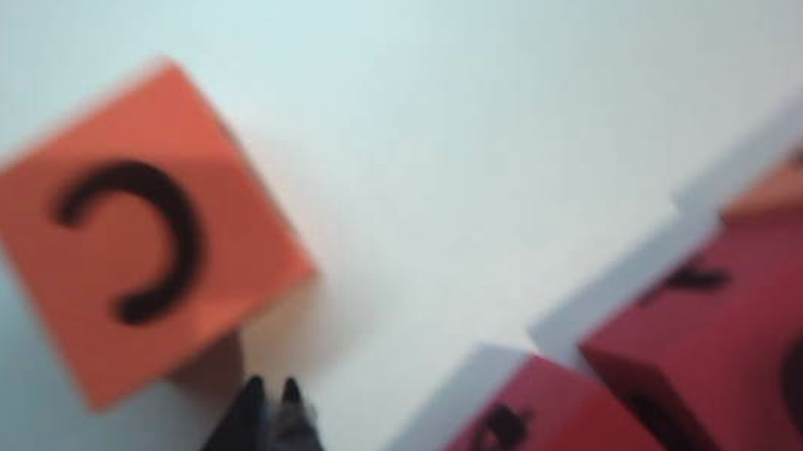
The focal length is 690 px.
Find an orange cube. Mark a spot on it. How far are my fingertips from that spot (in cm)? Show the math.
Where the fingertips would meet: at (271, 405), depth ≈ 9.5 cm
Orange cube: at (140, 228), depth ≈ 13.2 cm
Forward = object depth − fingertip depth = 13.2 − 9.5 = 3.7 cm
Right of the fingertips ≈ -2.9 cm
Down from the fingertips ≈ -1.9 cm
Distance = √(forward² + right² + down²) = √(3.7² + (-2.9)² + (-1.9)²) = 5.1 cm
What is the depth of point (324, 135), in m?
0.186
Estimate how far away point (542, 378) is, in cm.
15.2
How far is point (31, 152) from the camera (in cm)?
13.4
